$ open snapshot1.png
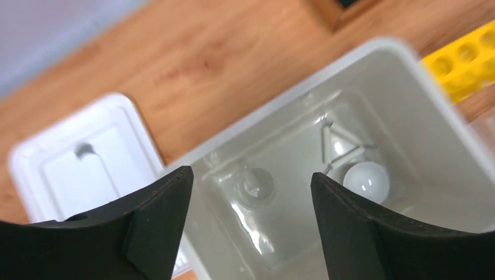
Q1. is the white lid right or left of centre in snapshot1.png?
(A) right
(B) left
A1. B

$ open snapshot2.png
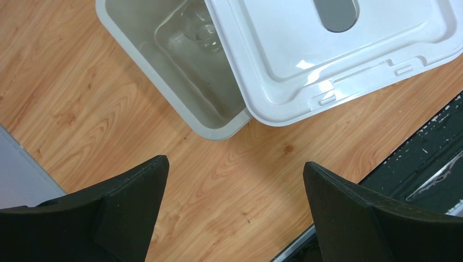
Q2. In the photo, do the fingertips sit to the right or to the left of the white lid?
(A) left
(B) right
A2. A

